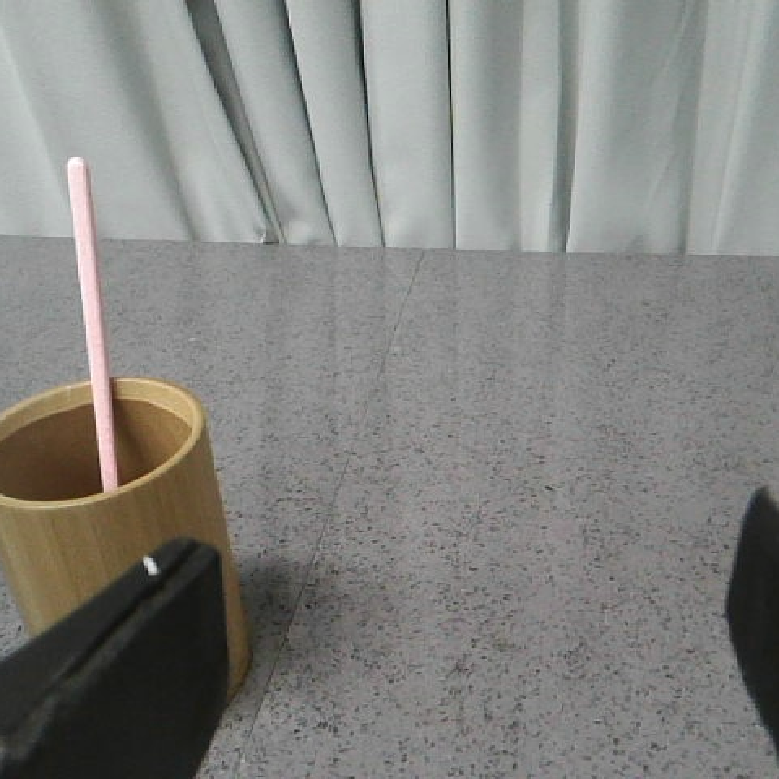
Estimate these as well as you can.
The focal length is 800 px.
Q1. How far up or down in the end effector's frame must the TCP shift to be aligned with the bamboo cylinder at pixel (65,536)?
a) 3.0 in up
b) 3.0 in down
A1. b)

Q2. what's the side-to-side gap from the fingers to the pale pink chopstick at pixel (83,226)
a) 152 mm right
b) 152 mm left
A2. b)

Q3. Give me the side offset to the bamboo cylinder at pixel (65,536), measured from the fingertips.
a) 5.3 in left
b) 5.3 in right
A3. a)

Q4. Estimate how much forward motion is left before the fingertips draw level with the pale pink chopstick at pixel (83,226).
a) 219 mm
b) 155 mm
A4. a)

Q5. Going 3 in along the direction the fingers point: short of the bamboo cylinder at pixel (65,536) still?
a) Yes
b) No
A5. a)

